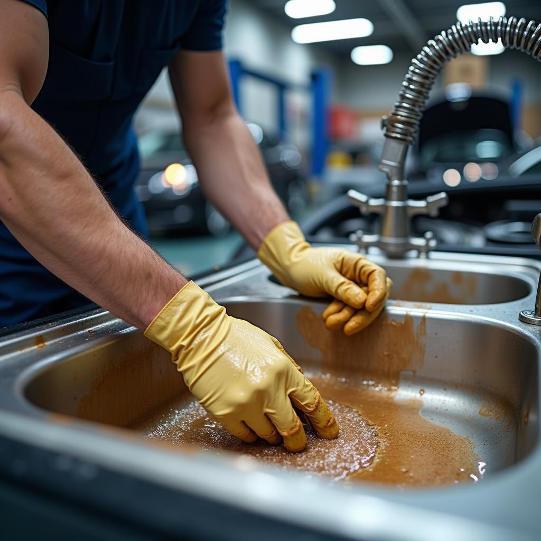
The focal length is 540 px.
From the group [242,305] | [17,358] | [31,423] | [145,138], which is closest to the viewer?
[31,423]

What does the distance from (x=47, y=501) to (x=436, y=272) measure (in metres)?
0.97

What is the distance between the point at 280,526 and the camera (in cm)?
32

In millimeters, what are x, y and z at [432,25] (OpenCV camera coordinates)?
(3682, -5550, 12148)

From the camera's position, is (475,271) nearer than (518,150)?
Yes

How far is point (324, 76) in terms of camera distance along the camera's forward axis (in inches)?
284

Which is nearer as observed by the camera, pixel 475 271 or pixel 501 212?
pixel 475 271

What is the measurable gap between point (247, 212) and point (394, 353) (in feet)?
1.50

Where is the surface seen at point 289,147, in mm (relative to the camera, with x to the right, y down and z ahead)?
(239, -1572, 6832)

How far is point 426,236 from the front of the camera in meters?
1.24

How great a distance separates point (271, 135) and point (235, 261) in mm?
5475

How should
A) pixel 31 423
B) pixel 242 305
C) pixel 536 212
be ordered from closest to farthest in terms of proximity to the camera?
pixel 31 423
pixel 242 305
pixel 536 212

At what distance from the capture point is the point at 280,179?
21.0 feet

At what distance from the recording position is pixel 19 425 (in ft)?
1.42

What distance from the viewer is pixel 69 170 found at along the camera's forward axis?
2.15 feet

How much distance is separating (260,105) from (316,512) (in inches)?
430

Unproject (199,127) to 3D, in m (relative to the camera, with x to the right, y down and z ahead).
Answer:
(-0.17, -0.35, 1.30)

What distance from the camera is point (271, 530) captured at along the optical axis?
0.32 metres

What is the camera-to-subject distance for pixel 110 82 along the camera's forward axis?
3.33 ft

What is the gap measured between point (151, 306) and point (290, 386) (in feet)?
0.70

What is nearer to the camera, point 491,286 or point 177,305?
point 177,305

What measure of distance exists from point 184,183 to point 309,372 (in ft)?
13.5

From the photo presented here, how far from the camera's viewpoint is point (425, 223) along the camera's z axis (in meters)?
2.03
